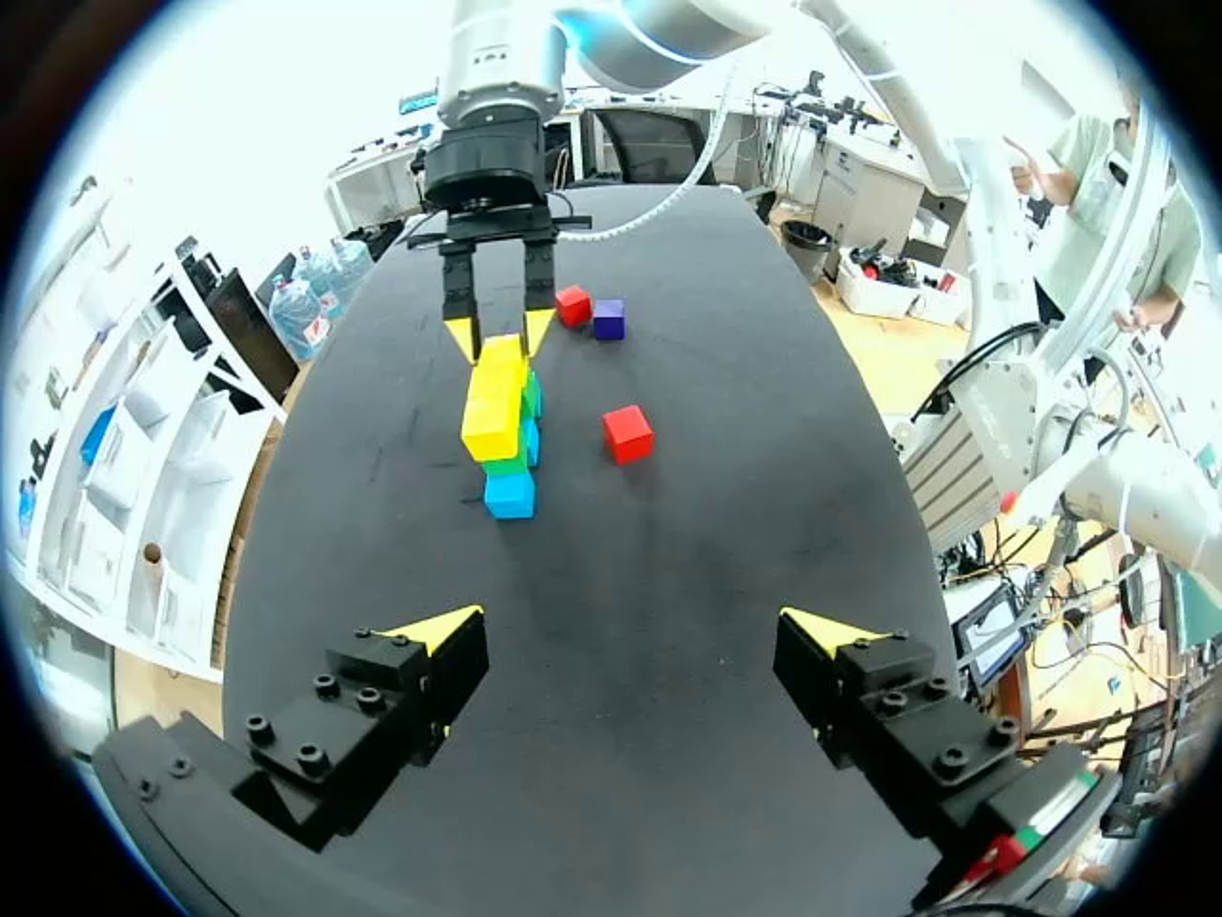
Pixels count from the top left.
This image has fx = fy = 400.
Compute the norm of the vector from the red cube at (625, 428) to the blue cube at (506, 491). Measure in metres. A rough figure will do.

0.10 metres

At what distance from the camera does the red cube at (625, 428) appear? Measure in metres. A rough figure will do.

0.31 metres

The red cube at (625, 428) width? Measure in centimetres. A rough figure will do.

4 centimetres

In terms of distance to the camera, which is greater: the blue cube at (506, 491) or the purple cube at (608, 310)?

the purple cube

